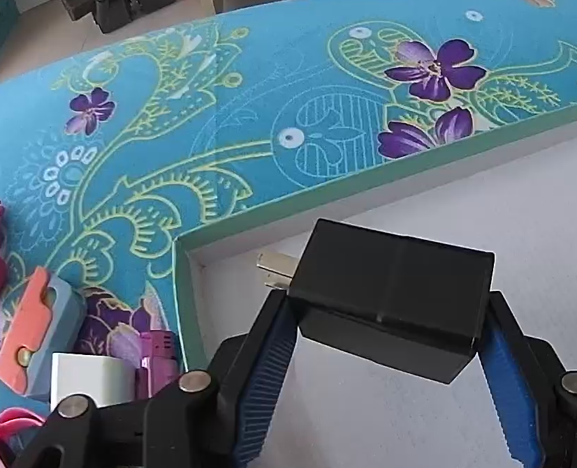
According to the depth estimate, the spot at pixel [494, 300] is 10 cm from the camera.
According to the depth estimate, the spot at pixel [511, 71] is 25 cm from the camera.
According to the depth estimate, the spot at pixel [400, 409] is 17 cm from the camera.
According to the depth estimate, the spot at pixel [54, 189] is 26 cm from the camera.
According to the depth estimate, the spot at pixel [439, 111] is 24 cm from the camera.
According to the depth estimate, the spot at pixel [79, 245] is 24 cm from the camera.
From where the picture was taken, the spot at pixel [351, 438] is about 17 cm away.
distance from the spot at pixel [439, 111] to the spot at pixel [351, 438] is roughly 19 cm
